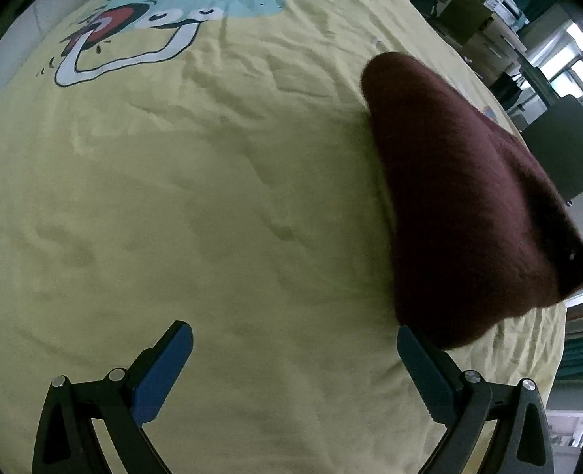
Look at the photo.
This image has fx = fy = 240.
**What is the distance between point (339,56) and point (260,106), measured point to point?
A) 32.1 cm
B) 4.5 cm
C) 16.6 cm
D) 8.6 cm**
C

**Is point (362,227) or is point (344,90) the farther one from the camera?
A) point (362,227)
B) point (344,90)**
B

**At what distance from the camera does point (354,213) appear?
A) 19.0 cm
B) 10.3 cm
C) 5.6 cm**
A

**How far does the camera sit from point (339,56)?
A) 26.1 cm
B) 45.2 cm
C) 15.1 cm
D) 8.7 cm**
A

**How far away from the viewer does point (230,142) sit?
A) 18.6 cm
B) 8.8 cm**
A

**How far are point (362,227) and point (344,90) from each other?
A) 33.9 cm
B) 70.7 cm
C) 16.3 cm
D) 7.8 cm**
C

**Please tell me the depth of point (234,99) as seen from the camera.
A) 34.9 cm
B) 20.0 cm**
B

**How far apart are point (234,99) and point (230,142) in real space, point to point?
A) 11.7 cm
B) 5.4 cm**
B

